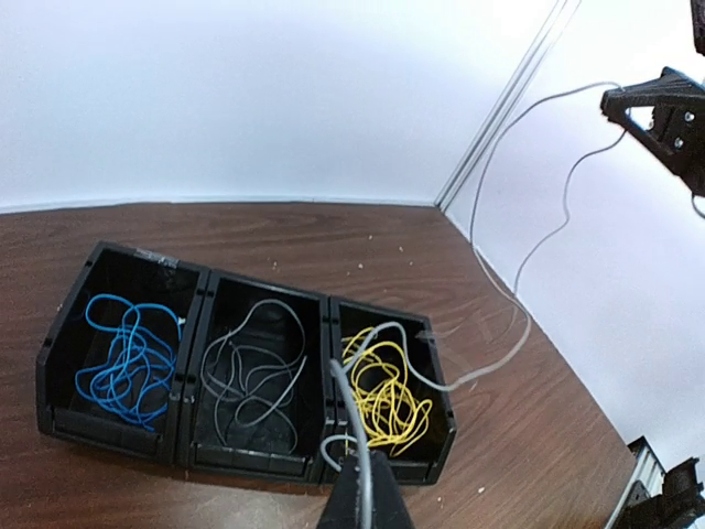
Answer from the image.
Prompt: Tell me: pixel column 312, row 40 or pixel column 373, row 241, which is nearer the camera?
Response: Pixel column 312, row 40.

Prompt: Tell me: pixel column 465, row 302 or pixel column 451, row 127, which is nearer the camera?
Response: Pixel column 465, row 302.

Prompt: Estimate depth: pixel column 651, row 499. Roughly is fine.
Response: 14 in.

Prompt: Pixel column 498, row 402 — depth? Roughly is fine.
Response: 19 in.

